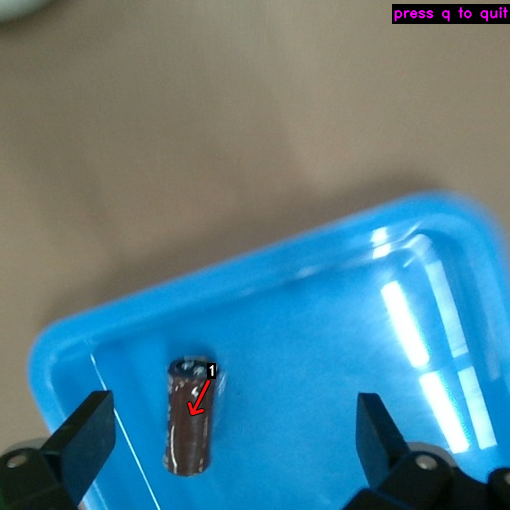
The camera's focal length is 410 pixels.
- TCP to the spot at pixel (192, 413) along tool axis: 0.061 meters
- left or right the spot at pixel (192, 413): left
